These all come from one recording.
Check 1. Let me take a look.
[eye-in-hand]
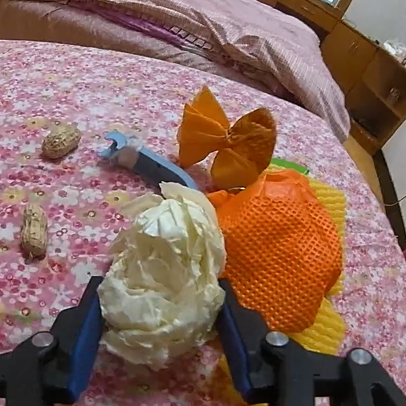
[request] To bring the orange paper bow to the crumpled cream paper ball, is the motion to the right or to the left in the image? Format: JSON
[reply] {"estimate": "left"}
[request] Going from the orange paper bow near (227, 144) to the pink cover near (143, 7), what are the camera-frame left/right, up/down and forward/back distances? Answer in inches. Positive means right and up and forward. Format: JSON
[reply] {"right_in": -3.7, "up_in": 20.0, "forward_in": 18.4}
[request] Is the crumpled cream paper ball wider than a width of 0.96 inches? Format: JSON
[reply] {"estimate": true}
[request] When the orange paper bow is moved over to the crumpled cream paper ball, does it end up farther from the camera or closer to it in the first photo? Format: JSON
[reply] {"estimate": "closer"}
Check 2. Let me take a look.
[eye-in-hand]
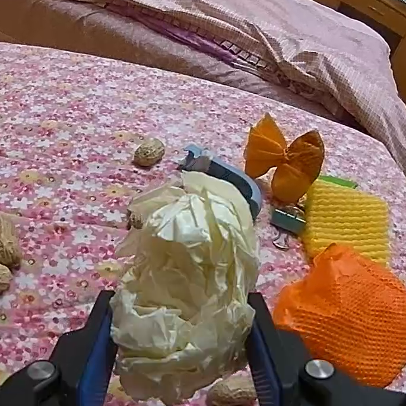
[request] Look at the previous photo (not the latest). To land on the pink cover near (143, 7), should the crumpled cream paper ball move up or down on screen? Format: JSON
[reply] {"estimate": "up"}
